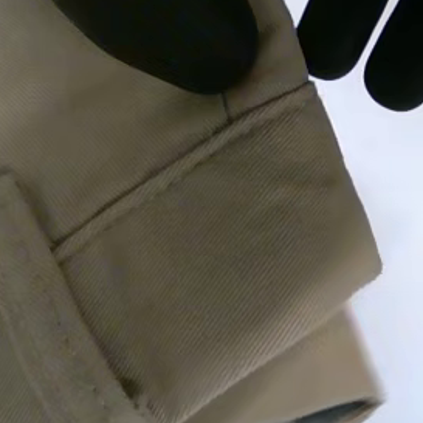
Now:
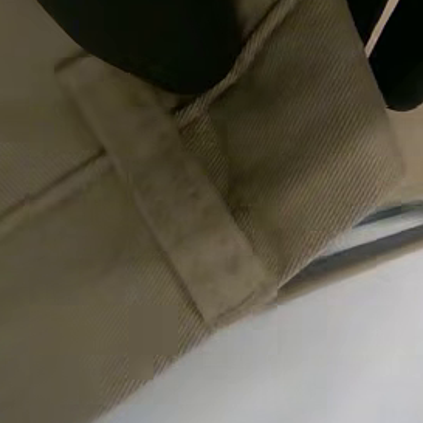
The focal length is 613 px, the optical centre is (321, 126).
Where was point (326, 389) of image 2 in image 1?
out of view
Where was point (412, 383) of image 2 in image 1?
out of view
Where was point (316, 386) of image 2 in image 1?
out of view
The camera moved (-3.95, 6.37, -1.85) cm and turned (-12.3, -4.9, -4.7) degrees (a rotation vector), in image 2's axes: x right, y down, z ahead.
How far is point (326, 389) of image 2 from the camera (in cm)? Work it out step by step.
Same point in image 1: out of view, so can't triangulate
Depth by eye ≈ 21.0 cm
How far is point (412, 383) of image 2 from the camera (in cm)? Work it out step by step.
Same point in image 1: out of view, so can't triangulate
Depth by eye ≈ 23.2 cm
